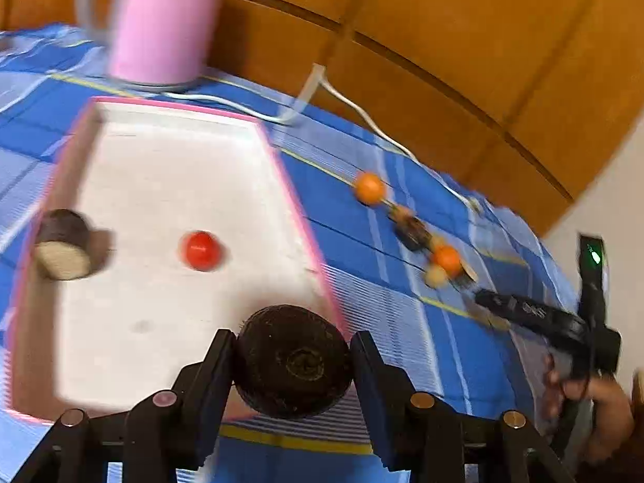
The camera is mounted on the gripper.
Using the usual image convention with the origin at the top-left corner, which has a greater row index: the pink kettle at x=165, y=2 or the small red fruit at x=202, y=250?
The small red fruit.
Trimming the image from the top edge downward, which of the small red fruit at x=202, y=250 or the pink kettle at x=165, y=2 stays visible longer?
The small red fruit.
